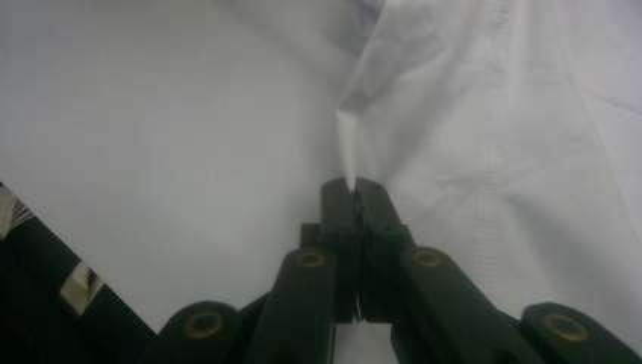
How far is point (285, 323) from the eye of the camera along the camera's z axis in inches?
2.15

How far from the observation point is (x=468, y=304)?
0.191 feet

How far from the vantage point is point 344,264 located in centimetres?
8.0

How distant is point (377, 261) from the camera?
7.8cm

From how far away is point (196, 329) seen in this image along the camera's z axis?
0.179 feet

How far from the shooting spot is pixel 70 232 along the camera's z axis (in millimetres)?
137

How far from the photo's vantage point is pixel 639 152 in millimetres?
153

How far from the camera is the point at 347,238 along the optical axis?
0.257ft
